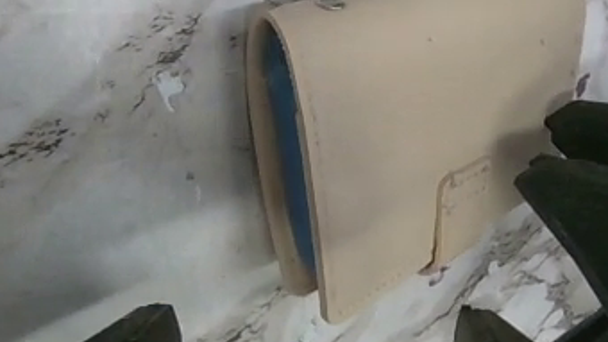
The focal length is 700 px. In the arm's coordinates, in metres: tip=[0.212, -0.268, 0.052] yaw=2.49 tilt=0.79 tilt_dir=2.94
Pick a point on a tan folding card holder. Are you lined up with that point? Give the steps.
Tan folding card holder: at (405, 90)
Going straight down, the gripper lands at: (210, 247)
Gap right in the image ≈ 0.043 m
Gap up in the image ≈ 0.036 m
Image right, in the arm's axes = (cos(yaw), sin(yaw)) = (cos(2.49), sin(2.49)) = (-0.795, 0.606)
Image up, in the arm's axes = (-sin(yaw), cos(yaw)) = (-0.606, -0.795)
Move = gap right × image right + gap up × image up = 0.043 × (-0.795, 0.606) + 0.036 × (-0.606, -0.795) = (-0.056, -0.003) m
Goal = tip + move = (0.212, -0.268) + (-0.056, -0.003) = (0.156, -0.271) m
Distance to move = √((-0.056)² + (-0.003)²) = 0.056 m
Lined up (within 0.02 m)? 0.056 ≥ 0.02, so no
